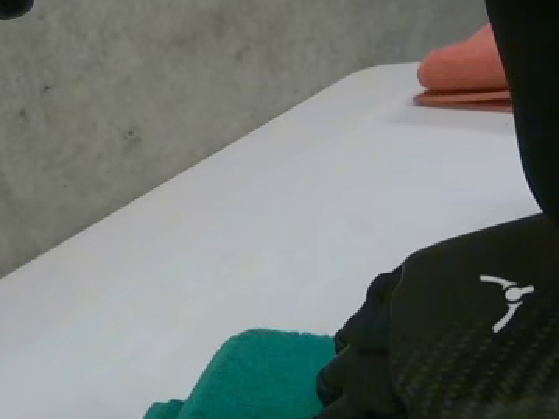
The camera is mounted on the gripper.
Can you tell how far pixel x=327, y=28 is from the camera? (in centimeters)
roughly 95.4 centimeters
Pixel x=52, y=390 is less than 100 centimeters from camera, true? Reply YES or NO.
YES
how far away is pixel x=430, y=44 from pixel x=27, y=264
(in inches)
roughly 32.5 inches
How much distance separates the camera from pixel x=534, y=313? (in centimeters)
roughly 18.8 centimeters
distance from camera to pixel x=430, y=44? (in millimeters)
roughly 1144 millimeters
